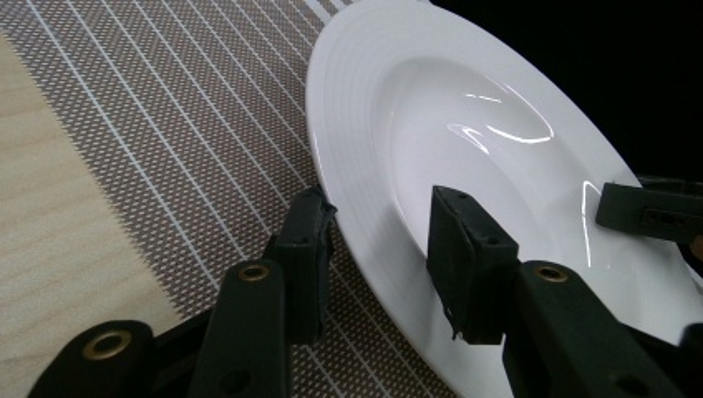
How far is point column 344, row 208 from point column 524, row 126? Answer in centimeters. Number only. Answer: 16.5
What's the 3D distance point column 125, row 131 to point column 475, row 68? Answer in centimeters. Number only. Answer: 17.7
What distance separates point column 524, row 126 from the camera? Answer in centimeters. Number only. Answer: 21.6
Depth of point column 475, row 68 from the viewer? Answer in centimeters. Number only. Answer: 20.4
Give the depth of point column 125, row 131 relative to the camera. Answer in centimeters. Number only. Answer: 12.6
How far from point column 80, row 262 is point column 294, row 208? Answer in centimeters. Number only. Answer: 6.4
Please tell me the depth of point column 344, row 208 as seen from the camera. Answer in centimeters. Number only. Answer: 9.7
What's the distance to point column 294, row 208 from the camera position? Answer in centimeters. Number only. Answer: 9.1
